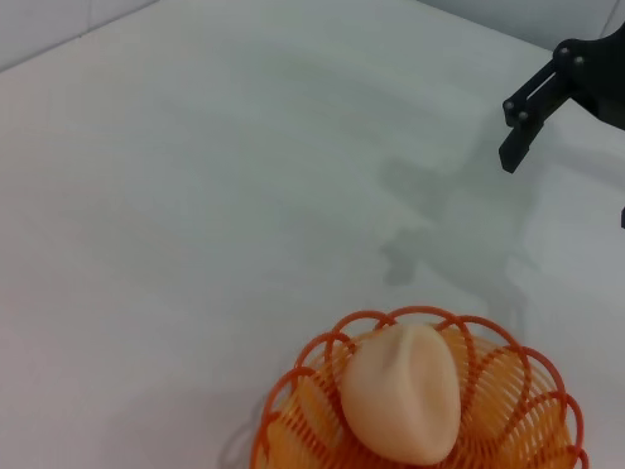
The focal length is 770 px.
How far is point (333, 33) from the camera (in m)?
0.77
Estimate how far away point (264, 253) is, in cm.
47.0
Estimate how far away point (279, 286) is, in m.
0.45
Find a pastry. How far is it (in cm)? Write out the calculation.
Pixel: (402, 391)
Endpoints: (340, 394), (460, 394)
Span in pixels = 460 - 340 = 120 px
Actual span ~ 5.3 cm
Depth = focal length * actual span / span in pixels = 770 * 5.3 / 120 = 34.0 cm
